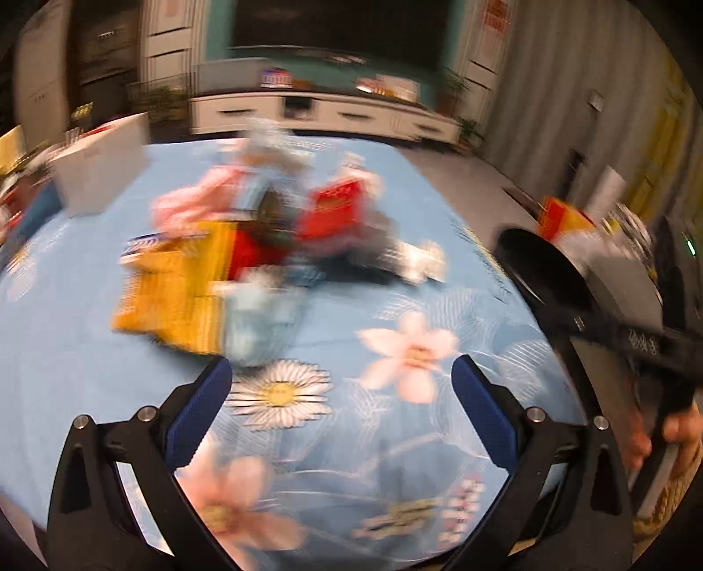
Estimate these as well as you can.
is the spot at pixel 462,369 more distant from the lens than the spot at pixel 346,129
True or false?
Answer:
False
Is it the case that the spot at pixel 245,494 lies farther from the camera than the spot at pixel 532,135? True or false?
Answer:
False
Compared to the spot at pixel 284,213, how much farther from the lens is the spot at pixel 416,186, in cm? Leave out the unit.
Answer:
23.1
Depth estimate for the spot at pixel 541,234, please. [cm] Leave out the unit.
Answer:
108.5
Distance from the spot at pixel 532,135 to the spot at pixel 462,369, in cm? Leave out the unit.
Answer:
262.9
Kindly provide the distance between the spot at pixel 541,234 and the spot at pixel 284,213. [cm] Leave out the unit.
Answer:
138.9
